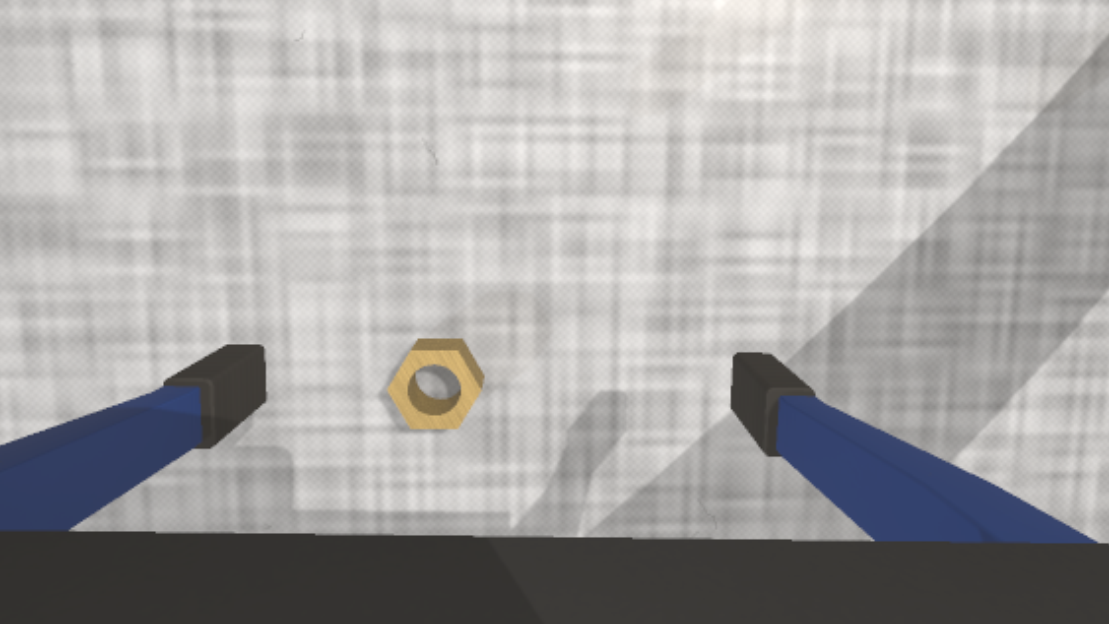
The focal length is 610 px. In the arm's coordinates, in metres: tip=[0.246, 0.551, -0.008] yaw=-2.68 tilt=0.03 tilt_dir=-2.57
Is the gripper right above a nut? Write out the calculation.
Nut: pixel (428, 406)
Where the gripper would land: (509, 314)
Error right in the image ≈ -0.025 m
Error up in the image ≈ -0.029 m
Image right, in the arm's axes = (cos(yaw), sin(yaw)) = (cos(-2.68), sin(-2.68)) = (-0.895, -0.445)
Image up, in the arm's axes = (-sin(yaw), cos(yaw)) = (0.445, -0.895)
Move = error right × image right + error up × image up = -0.025 × (-0.895, -0.445) + (-0.029) × (0.445, -0.895) = (0.009, 0.037) m
Goal = tip + move = (0.246, 0.551) + (0.009, 0.037) = (0.255, 0.588) m
Distance to move = √(0.009² + 0.037²) = 0.038 m
Lined up (within 0.02 m)? 0.038 ≥ 0.02, so no
